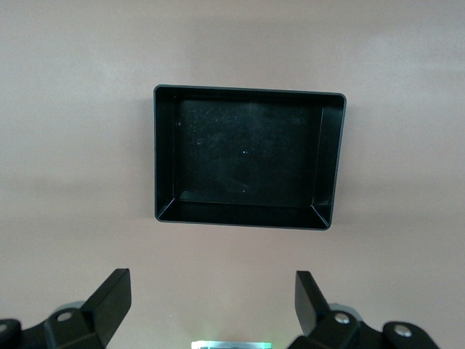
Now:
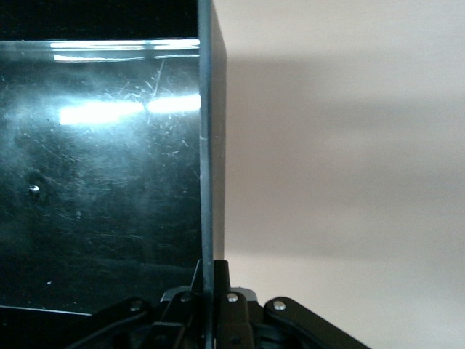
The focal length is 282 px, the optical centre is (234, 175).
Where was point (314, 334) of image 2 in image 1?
on the gripper
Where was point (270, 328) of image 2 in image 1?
on the gripper
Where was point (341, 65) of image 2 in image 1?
[246, 83]
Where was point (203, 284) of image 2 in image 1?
on the gripper
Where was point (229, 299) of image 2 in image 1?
on the gripper
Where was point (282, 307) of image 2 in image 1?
on the gripper
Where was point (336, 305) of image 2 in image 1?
[253, 249]
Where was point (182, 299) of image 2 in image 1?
on the gripper
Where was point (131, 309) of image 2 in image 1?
on the gripper
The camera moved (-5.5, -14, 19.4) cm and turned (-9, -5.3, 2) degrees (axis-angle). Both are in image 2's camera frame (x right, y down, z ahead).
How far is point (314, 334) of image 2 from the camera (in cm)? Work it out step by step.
Match in image 1: it moves with the camera, so can't triangulate
Estimated depth ≈ 9.4 cm
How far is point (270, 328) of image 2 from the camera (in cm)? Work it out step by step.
Match in image 1: it moves with the camera, so can't triangulate
Estimated depth ≈ 10.5 cm
